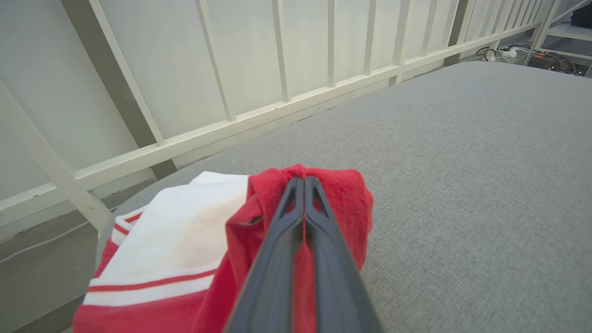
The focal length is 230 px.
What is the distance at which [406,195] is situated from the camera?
0.215 m

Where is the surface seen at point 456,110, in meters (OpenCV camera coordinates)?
(0.252, -0.087, 0.352)

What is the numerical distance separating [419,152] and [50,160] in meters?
0.674

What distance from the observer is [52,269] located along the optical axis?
0.462 m

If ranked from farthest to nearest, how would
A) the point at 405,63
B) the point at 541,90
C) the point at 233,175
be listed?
the point at 405,63 → the point at 541,90 → the point at 233,175

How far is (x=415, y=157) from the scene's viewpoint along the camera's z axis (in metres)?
0.260

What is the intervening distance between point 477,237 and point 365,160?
0.121 metres

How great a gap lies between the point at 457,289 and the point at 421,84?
1.345ft

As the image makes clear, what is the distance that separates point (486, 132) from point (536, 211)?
14.2 centimetres

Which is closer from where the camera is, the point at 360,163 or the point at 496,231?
the point at 496,231

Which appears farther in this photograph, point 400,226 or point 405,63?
point 405,63

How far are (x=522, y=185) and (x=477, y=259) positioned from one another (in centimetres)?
12.0

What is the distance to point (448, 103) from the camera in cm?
37.1

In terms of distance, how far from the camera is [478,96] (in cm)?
39.3

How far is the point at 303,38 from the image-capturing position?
0.734m

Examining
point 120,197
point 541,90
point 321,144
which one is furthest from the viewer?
point 120,197

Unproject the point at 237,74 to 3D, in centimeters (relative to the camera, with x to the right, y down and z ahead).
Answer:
(-16.1, -24.9, 61.6)

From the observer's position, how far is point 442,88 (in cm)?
42.6

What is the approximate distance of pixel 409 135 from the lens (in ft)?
0.971

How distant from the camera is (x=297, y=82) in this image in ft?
2.549

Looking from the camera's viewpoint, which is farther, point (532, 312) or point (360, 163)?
point (360, 163)

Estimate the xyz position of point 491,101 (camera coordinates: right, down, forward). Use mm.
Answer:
(332, -109, 375)

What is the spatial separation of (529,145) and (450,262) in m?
0.230
